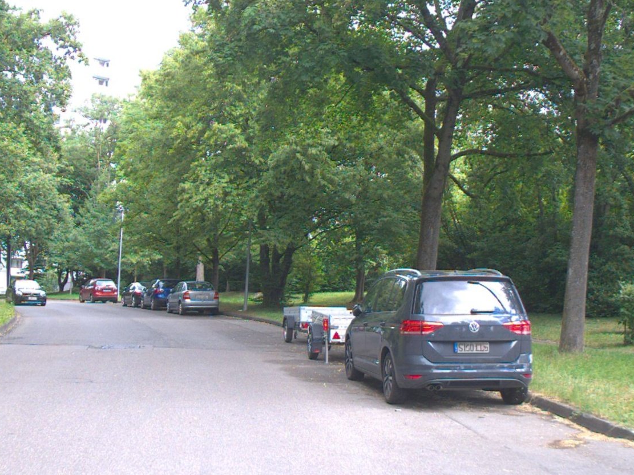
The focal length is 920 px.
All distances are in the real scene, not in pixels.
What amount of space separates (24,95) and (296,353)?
20.4 metres

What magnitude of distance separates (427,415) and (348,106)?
71.6ft

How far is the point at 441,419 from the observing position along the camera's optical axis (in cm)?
1023

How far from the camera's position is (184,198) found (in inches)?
1434

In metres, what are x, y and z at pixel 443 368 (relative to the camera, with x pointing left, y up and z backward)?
(-1.48, -1.47, -10.84)

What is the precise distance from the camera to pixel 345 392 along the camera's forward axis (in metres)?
12.5

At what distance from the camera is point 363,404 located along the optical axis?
1125 centimetres

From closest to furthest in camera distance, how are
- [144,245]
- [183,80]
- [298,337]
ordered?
1. [298,337]
2. [183,80]
3. [144,245]

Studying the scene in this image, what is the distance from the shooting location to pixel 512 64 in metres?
23.9

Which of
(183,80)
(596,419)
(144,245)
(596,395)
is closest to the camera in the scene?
(596,419)

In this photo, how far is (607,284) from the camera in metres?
33.6

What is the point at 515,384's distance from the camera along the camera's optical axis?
11.0 metres

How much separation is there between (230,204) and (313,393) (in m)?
23.9

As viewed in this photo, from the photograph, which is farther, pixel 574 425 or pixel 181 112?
pixel 181 112

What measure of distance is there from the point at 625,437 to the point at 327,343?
27.6 feet

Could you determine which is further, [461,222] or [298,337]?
[461,222]

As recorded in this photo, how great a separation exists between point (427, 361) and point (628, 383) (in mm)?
2914

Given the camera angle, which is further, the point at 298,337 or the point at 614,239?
the point at 614,239

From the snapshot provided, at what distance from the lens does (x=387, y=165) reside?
4297 cm

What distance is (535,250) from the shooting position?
3690 centimetres

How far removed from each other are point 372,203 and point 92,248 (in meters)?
38.6

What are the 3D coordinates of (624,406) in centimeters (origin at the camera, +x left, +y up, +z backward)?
(-329, -173, -995)

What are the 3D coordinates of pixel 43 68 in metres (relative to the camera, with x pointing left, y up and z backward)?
(10.79, 6.37, -36.19)
